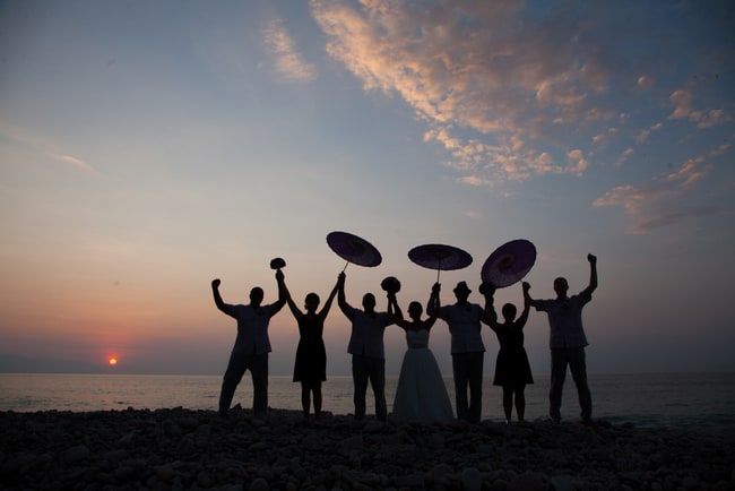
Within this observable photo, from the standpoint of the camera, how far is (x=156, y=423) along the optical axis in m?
8.37

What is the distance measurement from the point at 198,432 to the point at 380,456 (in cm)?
306

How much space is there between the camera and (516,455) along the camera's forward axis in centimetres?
691

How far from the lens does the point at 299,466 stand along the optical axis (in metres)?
5.95

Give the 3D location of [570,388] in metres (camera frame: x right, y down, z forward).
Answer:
(29.23, 20.60, 71.19)

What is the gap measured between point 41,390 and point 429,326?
189 ft

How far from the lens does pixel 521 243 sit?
31.3ft

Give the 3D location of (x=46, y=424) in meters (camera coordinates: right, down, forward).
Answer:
(-5.44, 3.04, 8.39)

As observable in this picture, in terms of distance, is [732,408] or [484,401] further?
[484,401]

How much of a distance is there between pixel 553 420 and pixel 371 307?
4119 millimetres

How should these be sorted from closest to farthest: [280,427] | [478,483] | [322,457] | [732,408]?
[478,483] → [322,457] → [280,427] → [732,408]

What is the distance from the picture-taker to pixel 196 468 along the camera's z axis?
19.0 ft

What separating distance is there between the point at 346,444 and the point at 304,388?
270cm

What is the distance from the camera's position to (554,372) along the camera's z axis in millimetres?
9695

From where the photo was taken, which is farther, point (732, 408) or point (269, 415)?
point (732, 408)

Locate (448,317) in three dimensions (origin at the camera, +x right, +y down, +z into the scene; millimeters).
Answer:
(1550, 1376, 9477)

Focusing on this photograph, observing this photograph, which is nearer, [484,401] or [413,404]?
[413,404]

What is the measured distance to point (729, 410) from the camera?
31.7 meters

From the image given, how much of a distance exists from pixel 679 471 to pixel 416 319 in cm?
450

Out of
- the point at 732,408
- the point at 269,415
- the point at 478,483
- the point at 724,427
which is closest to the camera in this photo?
the point at 478,483

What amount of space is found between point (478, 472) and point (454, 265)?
5.15 meters

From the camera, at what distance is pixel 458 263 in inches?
403

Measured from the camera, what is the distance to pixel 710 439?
29.3ft
